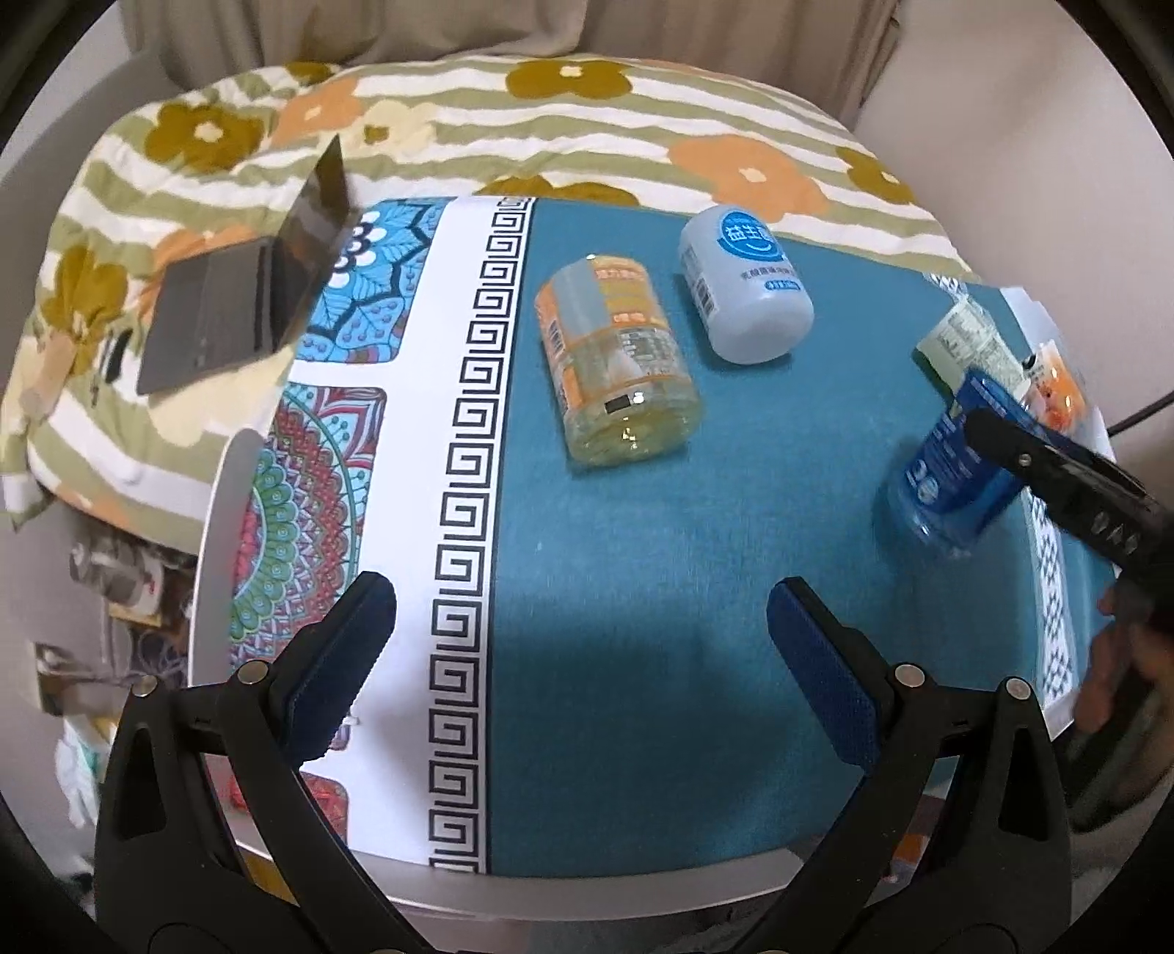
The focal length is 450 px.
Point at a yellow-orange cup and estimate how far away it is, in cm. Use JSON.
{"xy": [624, 360], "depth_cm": 17.1}
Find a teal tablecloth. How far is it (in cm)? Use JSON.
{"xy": [661, 551], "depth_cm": 20.1}
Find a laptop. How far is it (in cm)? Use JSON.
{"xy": [250, 287], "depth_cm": 48.2}
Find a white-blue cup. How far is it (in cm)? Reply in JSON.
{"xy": [745, 283], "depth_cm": 19.9}
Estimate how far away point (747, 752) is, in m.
0.164
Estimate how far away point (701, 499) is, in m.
0.212
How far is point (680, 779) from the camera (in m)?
0.158
